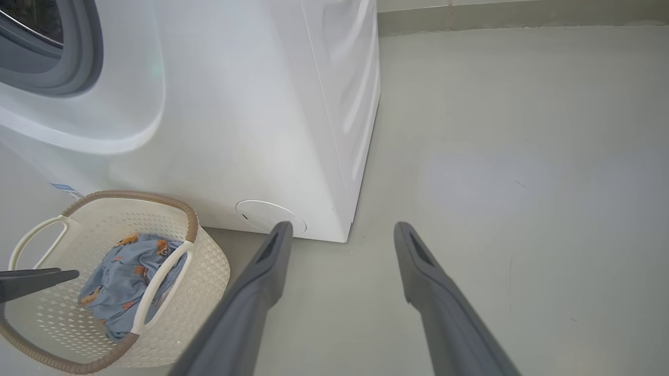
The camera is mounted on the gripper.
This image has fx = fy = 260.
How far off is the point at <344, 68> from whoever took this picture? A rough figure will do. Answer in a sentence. Along the camera's viewing axis, the point at <344, 68> is 0.31 metres out.
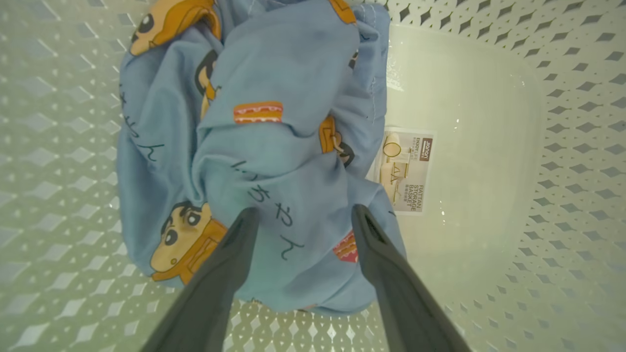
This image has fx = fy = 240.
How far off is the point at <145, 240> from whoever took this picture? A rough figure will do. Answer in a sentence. Along the camera's viewing axis, the point at <145, 240> is 0.12 metres out.
